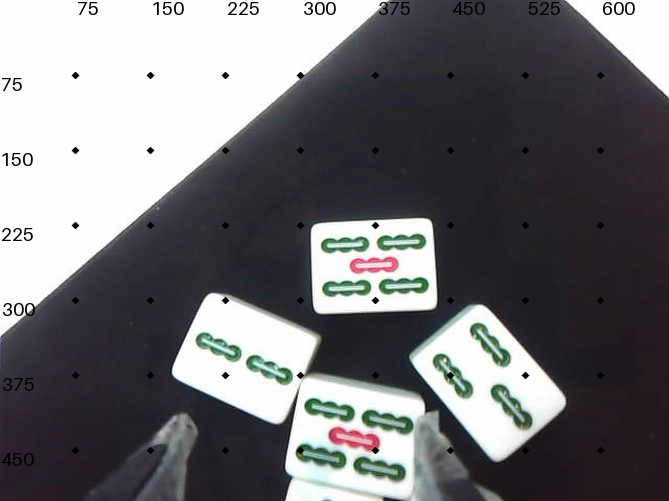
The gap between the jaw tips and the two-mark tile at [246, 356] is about seventy-six millimetres.
